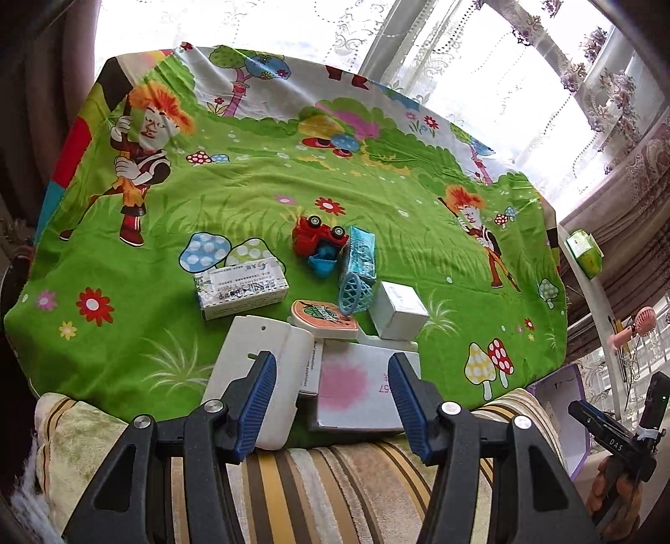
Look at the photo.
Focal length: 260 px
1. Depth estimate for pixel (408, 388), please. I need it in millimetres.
89 mm from the camera.
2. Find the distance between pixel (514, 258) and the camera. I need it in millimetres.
It's about 433 mm away.
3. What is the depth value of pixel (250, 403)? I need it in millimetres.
Roughly 85 mm from the viewpoint.
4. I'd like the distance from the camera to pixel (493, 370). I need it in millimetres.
275 mm or so.
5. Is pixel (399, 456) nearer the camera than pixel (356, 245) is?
yes
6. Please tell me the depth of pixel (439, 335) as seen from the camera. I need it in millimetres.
The camera is 272 mm from pixel (439, 335).
